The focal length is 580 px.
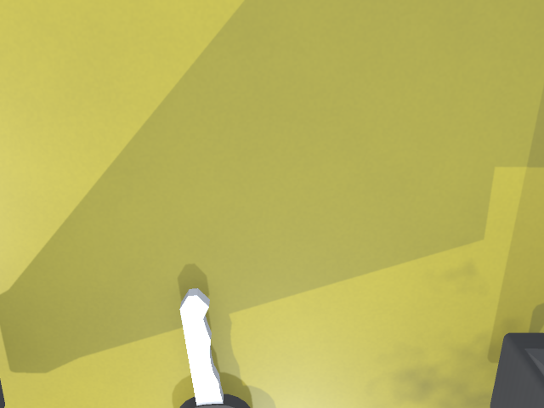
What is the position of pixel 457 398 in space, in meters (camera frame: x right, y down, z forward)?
(0.042, 0.044, 0.134)

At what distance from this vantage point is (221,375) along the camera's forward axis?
0.426 feet

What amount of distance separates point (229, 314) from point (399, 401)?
0.045 meters

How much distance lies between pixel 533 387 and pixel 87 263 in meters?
0.088

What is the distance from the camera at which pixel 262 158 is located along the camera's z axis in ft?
0.361

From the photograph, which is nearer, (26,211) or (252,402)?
(26,211)

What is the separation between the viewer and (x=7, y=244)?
116 mm

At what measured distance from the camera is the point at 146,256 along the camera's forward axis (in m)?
0.118

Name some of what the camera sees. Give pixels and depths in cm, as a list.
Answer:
- key (202, 356): 12.4 cm

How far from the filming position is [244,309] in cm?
12.3

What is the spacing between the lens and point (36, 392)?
0.429 feet

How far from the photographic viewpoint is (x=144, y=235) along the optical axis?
4.55 inches

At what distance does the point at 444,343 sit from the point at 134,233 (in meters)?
0.070

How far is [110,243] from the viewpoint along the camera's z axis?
0.381 ft

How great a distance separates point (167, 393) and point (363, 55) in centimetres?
8.5

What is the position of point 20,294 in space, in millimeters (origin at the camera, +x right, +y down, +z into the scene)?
(-53, 19, 120)
